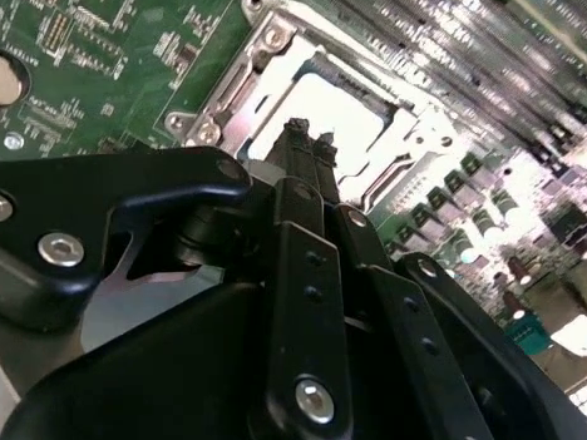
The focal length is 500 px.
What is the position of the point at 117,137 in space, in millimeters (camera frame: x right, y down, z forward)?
(-72, -34, 198)

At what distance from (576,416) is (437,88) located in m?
0.130

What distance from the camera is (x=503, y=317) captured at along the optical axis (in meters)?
0.261

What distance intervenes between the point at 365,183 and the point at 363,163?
0.40 inches

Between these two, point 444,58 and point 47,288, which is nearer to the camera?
point 47,288

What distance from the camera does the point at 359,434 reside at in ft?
0.235

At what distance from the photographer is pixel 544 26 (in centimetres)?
17.9

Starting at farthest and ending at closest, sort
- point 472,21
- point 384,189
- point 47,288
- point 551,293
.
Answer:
point 551,293 > point 384,189 > point 472,21 > point 47,288

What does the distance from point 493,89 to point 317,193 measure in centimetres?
10.3

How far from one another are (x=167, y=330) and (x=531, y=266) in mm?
212

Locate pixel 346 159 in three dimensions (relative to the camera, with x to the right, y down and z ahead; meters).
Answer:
(0.021, -0.024, 0.200)

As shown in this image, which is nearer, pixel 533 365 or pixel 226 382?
pixel 226 382

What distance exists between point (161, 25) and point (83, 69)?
0.036 m

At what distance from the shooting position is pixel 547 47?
183 mm

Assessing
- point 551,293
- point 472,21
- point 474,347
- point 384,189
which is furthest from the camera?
point 551,293

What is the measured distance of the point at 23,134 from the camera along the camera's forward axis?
0.645ft

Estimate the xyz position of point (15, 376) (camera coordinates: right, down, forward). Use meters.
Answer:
(-0.036, 0.020, 0.063)

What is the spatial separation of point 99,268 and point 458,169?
173 mm

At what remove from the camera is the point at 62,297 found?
0.221 feet

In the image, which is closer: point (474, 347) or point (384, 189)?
point (474, 347)

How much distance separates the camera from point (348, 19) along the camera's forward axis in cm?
17.4

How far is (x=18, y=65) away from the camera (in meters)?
0.178

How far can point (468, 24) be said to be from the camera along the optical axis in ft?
0.580
